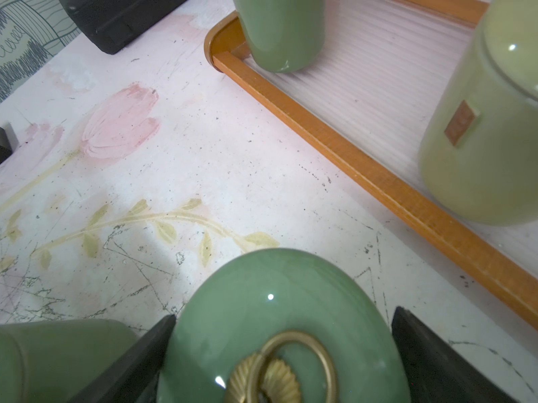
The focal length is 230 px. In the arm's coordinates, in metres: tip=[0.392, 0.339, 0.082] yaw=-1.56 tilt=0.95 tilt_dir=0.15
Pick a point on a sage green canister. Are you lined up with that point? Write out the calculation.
Sage green canister: at (283, 26)
Where the gripper would land if lowered vertically: (285, 325)
Error right in the picture ≈ -0.001 m
Error up in the picture ≈ 0.193 m
Picture right, in the arm's axes = (cos(yaw), sin(yaw)) = (cos(-1.56), sin(-1.56)) = (0.011, -1.000)
Picture up, in the arm's axes = (-sin(yaw), cos(yaw)) = (1.000, 0.011)
Move = error right · picture right + error up · picture up = -0.001 · (0.011, -1.000) + 0.193 · (1.000, 0.011) = (0.193, 0.003) m
New position = tip + move = (0.392, 0.339) + (0.193, 0.003) = (0.585, 0.342) m
Distance to move = √(0.193² + 0.003²) = 0.193 m
Lined up (within 0.02 m)? 0.193 ≥ 0.02, so no
